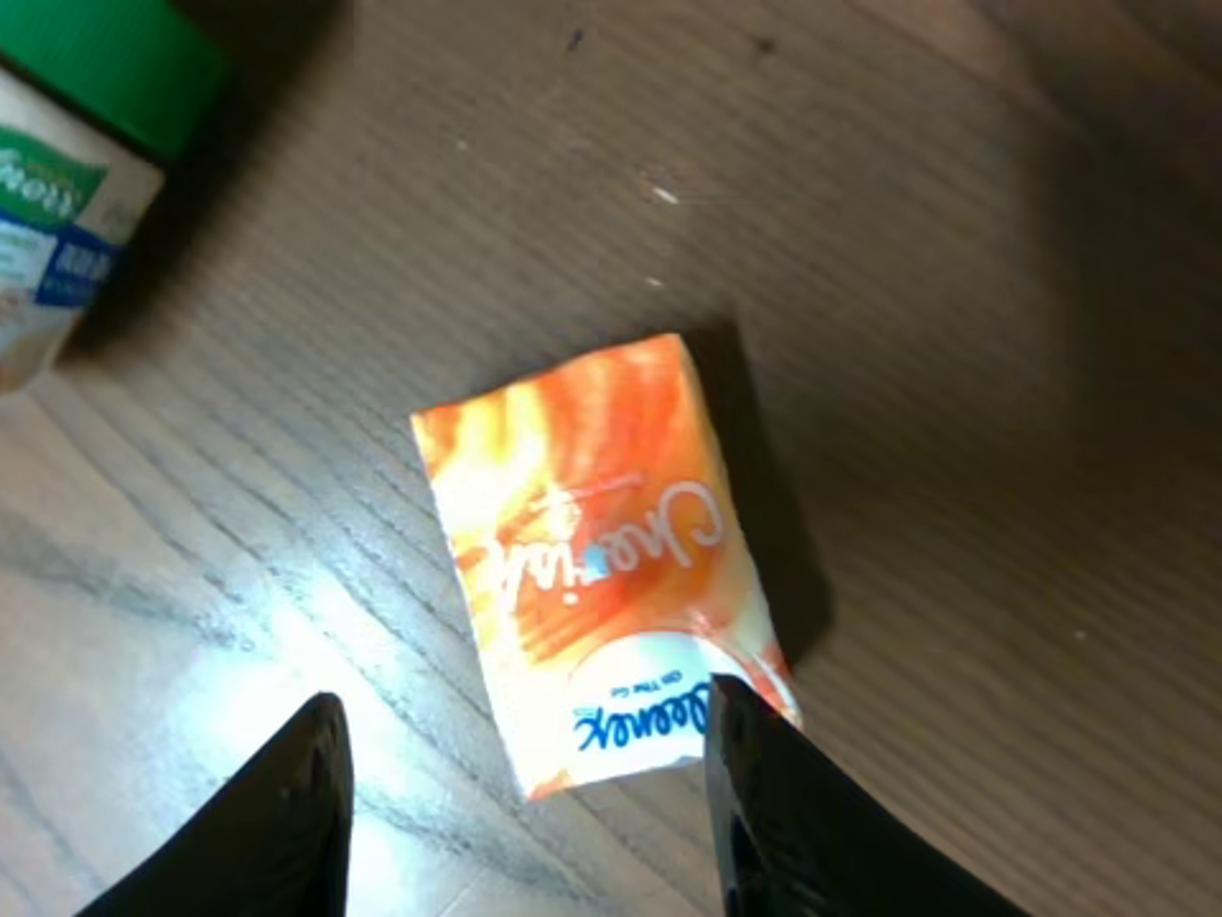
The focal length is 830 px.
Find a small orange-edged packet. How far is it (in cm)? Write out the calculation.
Location: (576, 469)
Edges: (542, 374), (663, 766)
Size in the image = sqrt((663 - 542)^2 + (766 - 374)^2) = 410 px
Physical size ≈ 6.9 cm
Distance from the camera = focal length * physical size / size in the image = 830 * 6.9 / 410 = 14.0 cm
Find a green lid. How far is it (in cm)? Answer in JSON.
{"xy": [113, 52], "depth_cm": 13.9}
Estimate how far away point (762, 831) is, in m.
0.07
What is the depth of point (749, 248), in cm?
16.6
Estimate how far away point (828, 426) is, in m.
0.16
